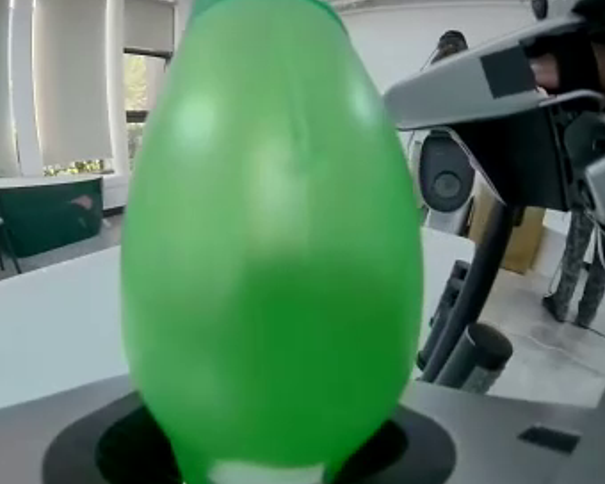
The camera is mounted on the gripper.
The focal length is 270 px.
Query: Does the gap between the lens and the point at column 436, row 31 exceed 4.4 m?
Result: No.
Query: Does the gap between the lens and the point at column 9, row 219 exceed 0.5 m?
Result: Yes.
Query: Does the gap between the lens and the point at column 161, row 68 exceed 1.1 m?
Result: Yes.
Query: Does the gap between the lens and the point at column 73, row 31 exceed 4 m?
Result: No.
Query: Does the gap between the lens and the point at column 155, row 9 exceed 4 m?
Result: No.
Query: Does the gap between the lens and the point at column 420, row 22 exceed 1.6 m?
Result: Yes.
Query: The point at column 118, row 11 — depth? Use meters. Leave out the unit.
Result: 1.82
